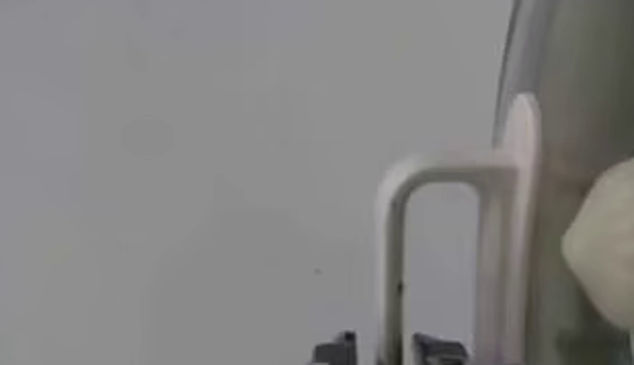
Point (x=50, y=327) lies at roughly 54.6 cm from the camera.
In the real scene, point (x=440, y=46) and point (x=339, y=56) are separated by 7.6 cm, point to point.
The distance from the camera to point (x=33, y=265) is 53.7 cm.
